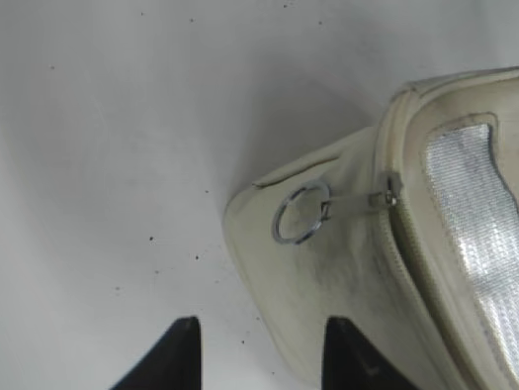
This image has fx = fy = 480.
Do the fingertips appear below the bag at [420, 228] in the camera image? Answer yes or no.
Yes.
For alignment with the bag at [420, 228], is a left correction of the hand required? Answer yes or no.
No.
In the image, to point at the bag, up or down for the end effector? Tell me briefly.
The gripper should go up.
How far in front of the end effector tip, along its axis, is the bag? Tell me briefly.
Close to 6.2 centimetres.
